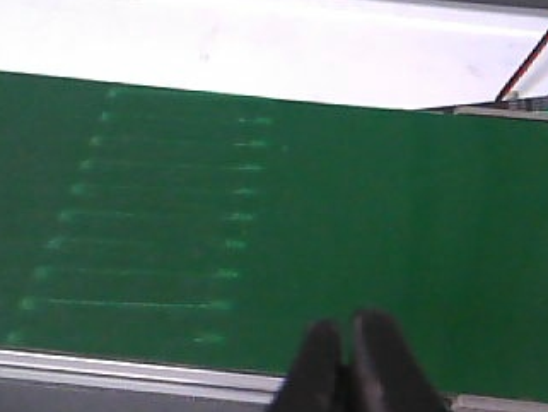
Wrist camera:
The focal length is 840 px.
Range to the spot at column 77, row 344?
32.5 cm
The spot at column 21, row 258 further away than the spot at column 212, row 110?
No
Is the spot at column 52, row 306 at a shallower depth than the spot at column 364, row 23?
Yes
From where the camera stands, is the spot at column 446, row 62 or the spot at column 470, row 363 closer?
The spot at column 470, row 363
